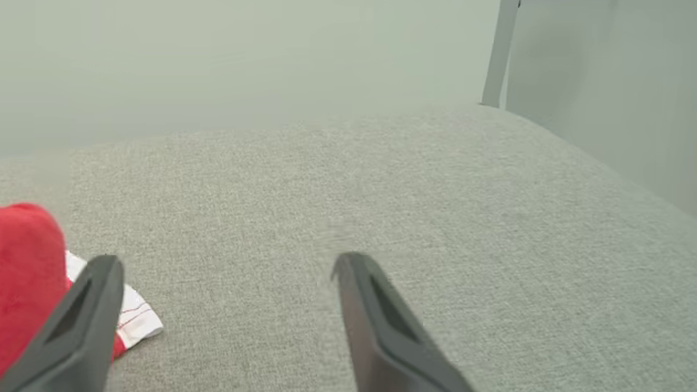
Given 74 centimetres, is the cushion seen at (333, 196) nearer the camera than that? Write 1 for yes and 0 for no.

1

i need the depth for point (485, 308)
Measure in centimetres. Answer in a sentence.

Point (485, 308) has a depth from the camera of 28.3 centimetres.

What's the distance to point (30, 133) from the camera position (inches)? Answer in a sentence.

The distance from the camera to point (30, 133) is 26.9 inches.

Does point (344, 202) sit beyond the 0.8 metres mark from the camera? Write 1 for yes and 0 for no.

0

